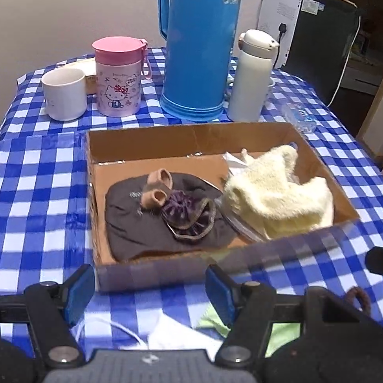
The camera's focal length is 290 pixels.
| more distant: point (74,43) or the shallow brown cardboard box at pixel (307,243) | point (74,43) |
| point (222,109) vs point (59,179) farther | point (222,109) |
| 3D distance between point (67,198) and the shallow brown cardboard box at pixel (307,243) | 323mm |
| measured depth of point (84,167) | 422mm |
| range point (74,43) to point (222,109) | 845mm |
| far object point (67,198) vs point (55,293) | point (67,198) |
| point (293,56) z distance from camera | 953mm |
